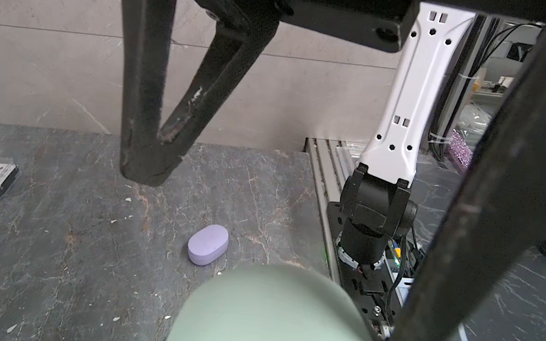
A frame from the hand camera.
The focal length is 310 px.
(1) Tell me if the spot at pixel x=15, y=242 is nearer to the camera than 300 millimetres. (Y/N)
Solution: N
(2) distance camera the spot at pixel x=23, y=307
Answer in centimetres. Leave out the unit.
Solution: 36.8
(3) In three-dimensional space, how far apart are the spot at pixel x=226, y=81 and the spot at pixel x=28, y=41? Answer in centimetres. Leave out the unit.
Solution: 72.3
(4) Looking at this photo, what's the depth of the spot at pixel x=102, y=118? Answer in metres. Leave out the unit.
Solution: 0.705
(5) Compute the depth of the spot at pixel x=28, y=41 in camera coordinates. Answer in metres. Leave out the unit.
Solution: 0.609
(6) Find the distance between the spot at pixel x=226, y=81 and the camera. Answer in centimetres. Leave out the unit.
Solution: 10.9
